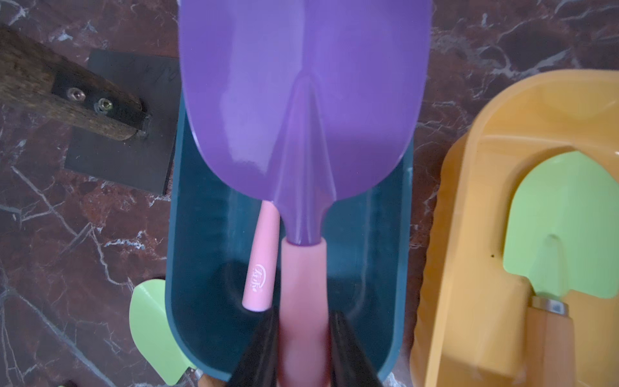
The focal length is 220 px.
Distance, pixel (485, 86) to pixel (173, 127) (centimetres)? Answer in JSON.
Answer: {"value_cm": 30.4}
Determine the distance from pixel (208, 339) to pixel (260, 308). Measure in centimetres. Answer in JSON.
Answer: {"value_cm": 4.3}
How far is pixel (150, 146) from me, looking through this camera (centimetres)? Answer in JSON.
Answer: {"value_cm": 24.4}
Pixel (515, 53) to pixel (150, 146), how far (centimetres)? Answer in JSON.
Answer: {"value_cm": 36.2}
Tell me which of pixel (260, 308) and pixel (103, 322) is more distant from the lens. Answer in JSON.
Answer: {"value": "pixel (103, 322)"}
